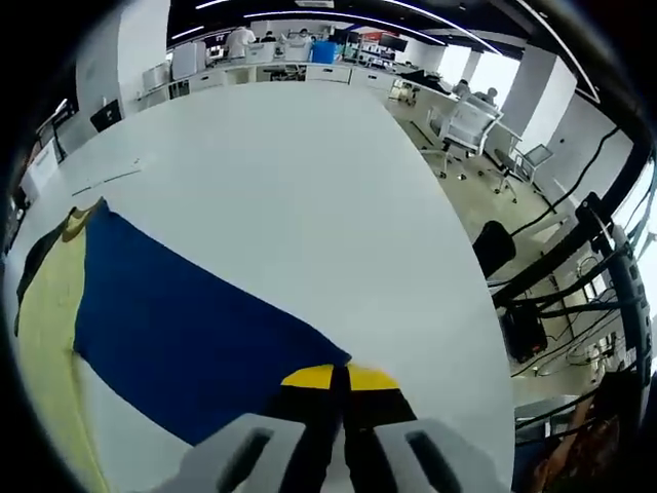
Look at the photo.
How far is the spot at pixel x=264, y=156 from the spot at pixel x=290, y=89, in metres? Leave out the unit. 0.450
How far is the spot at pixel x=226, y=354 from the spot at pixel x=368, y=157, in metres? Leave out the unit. 0.279
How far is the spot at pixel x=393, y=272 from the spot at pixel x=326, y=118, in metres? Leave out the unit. 0.336
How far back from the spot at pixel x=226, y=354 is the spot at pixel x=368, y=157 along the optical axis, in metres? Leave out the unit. 0.158
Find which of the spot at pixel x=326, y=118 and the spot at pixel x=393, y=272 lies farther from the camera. spot at pixel x=326, y=118
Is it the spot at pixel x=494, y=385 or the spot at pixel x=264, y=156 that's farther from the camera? spot at pixel x=264, y=156
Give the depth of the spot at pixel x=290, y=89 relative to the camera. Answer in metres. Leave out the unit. 0.475
